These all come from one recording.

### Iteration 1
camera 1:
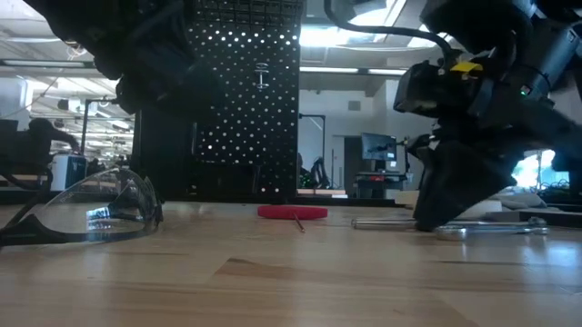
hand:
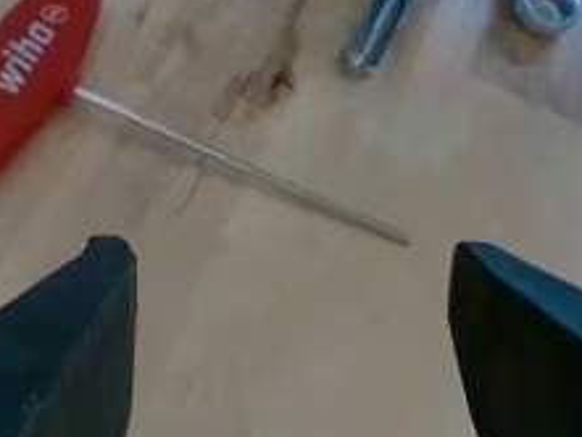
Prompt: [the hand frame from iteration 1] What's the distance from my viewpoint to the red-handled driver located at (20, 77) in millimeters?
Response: 216 millimetres or so.

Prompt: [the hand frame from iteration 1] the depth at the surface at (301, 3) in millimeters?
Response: It's roughly 272 millimetres from the lens.


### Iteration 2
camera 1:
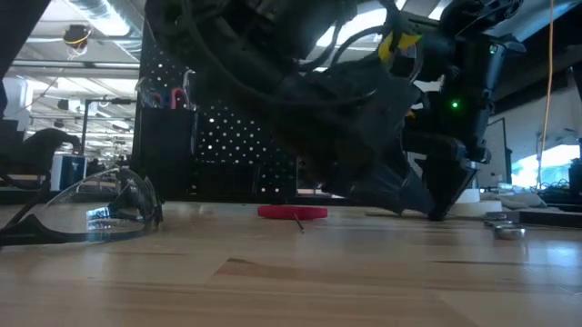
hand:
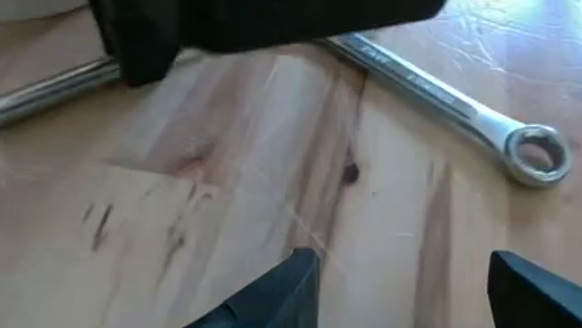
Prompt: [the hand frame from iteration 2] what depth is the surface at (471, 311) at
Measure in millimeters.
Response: Maybe 117 millimetres.


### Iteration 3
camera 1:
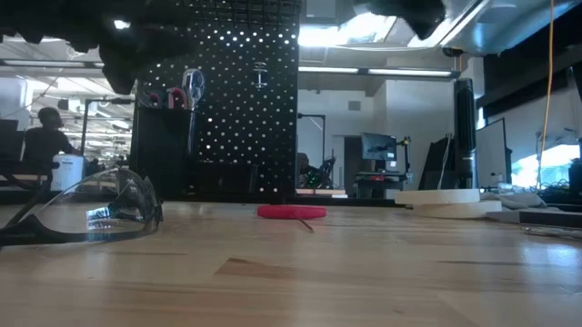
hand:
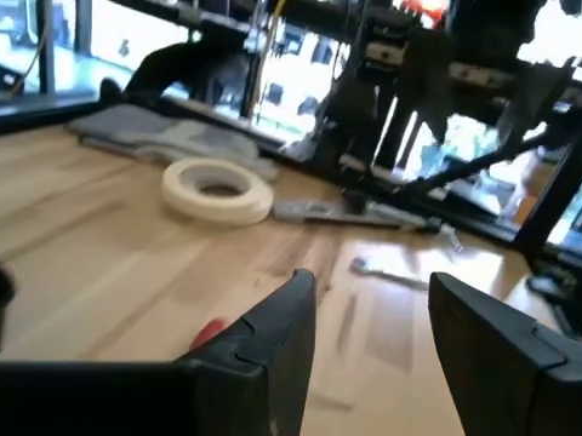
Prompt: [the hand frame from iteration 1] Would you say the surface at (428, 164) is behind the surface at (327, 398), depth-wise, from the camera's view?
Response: yes

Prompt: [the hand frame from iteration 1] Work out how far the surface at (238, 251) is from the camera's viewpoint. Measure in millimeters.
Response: Looks like 226 millimetres.

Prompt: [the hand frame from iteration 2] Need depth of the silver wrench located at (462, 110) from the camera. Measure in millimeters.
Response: The silver wrench located at (462, 110) sits about 157 millimetres away.

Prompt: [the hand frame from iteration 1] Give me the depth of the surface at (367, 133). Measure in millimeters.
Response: I'd estimate 254 millimetres.

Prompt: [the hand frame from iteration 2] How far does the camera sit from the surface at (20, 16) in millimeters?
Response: Somewhere near 184 millimetres.

